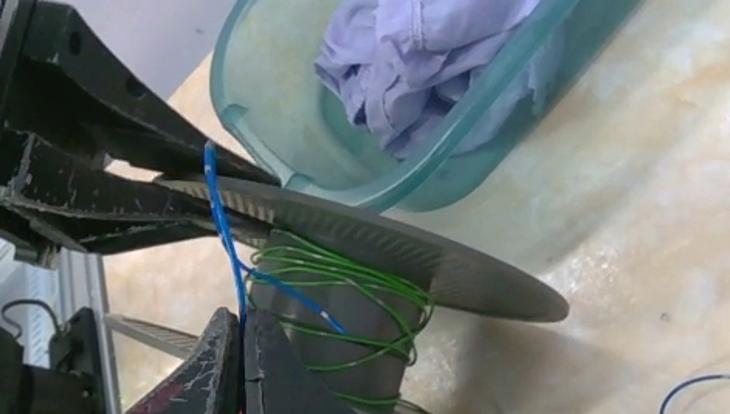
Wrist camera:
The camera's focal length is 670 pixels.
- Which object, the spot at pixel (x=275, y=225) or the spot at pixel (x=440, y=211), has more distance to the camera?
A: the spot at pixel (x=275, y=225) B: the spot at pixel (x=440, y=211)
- B
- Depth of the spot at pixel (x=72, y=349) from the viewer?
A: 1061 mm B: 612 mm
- B
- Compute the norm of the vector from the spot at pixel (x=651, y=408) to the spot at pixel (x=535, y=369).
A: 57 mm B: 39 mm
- A
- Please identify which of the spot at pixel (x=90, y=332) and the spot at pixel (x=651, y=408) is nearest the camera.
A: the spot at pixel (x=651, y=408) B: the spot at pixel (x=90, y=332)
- A
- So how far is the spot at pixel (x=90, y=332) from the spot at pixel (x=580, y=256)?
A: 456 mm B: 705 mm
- A
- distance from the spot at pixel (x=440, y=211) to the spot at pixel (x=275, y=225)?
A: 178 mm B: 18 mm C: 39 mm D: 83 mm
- A
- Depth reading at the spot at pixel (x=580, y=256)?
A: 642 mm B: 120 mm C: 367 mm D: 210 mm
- C
